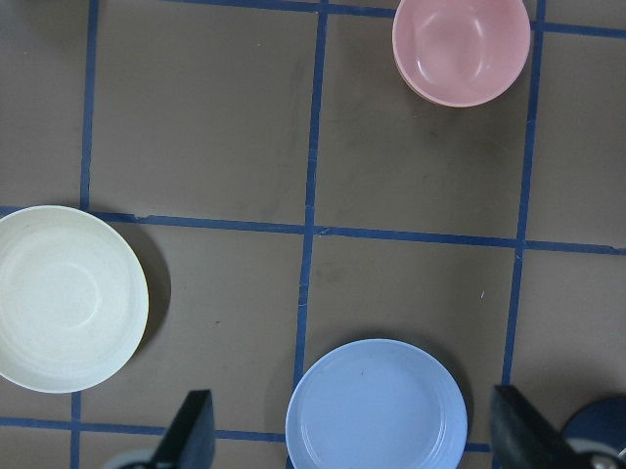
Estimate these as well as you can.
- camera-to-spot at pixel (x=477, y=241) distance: 51.4 centimeters
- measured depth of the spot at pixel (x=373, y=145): 50.3 centimeters
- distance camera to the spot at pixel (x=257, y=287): 51.0 centimeters
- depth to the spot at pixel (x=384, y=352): 51.0 centimeters
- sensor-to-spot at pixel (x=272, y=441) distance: 52.3 centimeters
